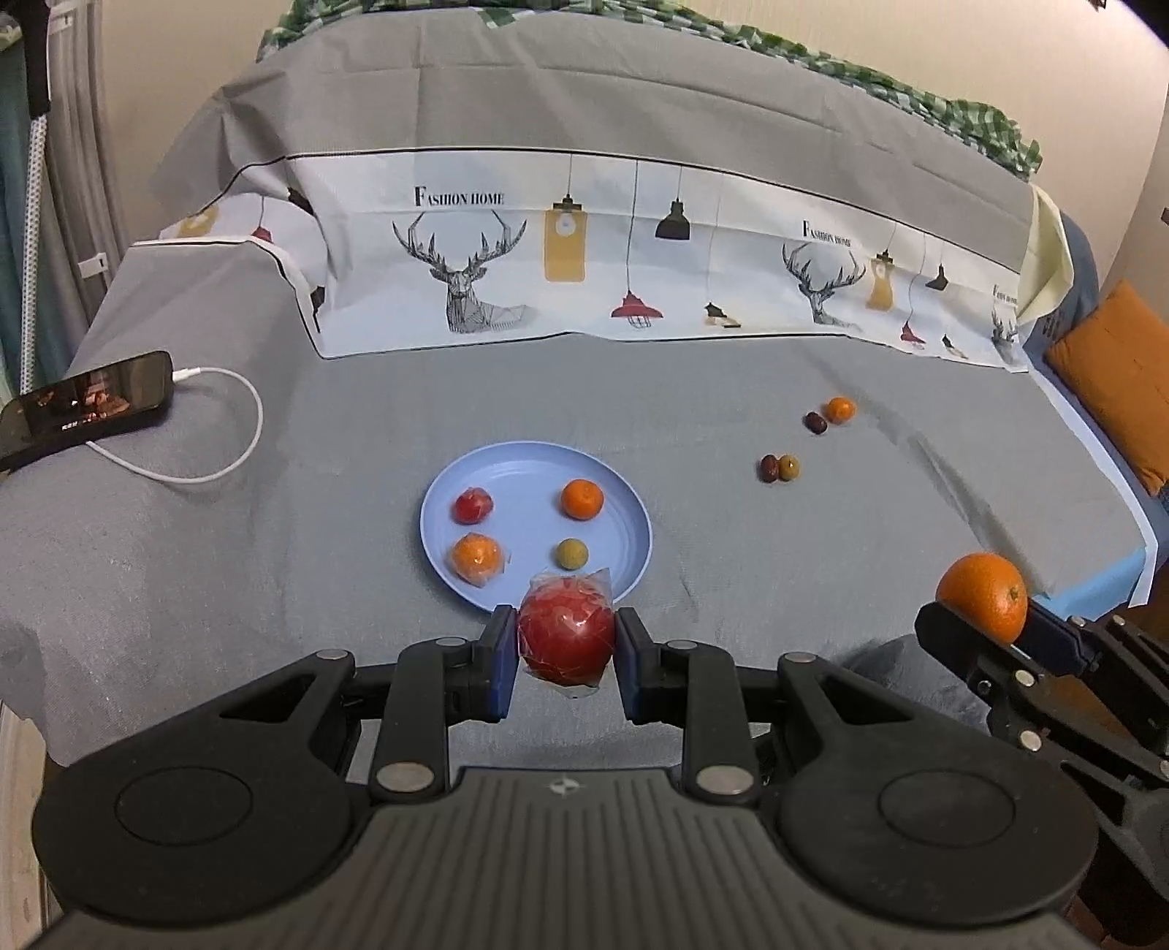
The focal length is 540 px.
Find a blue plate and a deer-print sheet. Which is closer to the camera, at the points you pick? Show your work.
Blue plate: pixel (525, 476), depth ~ 51.8 cm
Deer-print sheet: pixel (444, 248), depth ~ 69.4 cm
Depths: 51.8 < 69.4
Answer: blue plate
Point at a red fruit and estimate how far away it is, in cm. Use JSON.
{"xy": [566, 628], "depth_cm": 12.6}
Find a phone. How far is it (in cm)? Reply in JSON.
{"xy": [119, 397], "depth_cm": 28.1}
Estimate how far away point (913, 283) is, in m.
0.87
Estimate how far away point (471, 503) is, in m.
0.46
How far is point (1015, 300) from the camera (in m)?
0.93
